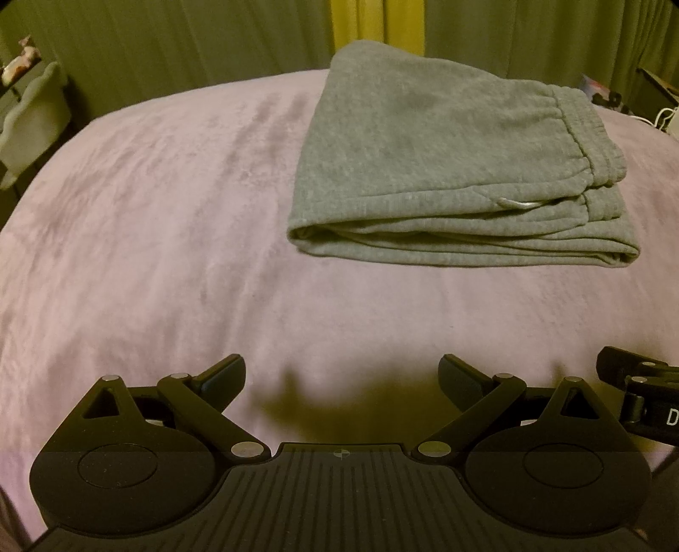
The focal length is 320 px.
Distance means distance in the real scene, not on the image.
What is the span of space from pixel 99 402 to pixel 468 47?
4.317 feet

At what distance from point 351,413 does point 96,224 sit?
0.389 m

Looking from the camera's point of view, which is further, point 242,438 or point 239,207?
point 239,207

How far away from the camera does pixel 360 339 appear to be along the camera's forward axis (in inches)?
9.14

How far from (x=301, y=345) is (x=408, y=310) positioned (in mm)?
87

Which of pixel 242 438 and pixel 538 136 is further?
pixel 538 136

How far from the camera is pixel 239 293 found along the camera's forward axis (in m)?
0.257

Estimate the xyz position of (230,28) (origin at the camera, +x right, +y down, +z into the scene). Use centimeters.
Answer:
(-44.0, -99.2, 84.0)

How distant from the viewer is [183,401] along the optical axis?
0.080 meters

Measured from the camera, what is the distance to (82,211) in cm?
32.5

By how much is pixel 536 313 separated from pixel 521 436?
20.3 centimetres

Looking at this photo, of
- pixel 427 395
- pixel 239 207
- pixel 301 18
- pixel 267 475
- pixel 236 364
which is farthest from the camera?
pixel 301 18

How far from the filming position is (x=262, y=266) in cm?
26.6

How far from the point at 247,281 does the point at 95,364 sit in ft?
0.600

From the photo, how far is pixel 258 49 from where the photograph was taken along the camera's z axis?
3.080ft

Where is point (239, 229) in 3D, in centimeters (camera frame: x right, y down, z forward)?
(-10.2, -5.4, 28.8)

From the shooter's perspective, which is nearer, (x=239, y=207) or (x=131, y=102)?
(x=239, y=207)

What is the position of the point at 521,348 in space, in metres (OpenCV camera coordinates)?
(0.140, 0.049, 0.215)

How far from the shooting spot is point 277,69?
3.373ft

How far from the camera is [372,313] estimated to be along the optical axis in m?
0.242

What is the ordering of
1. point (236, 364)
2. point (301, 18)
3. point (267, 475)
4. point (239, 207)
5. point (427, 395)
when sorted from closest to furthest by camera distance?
1. point (267, 475)
2. point (236, 364)
3. point (427, 395)
4. point (239, 207)
5. point (301, 18)

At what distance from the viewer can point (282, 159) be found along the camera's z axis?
1.080 ft

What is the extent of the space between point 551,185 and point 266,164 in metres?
0.291
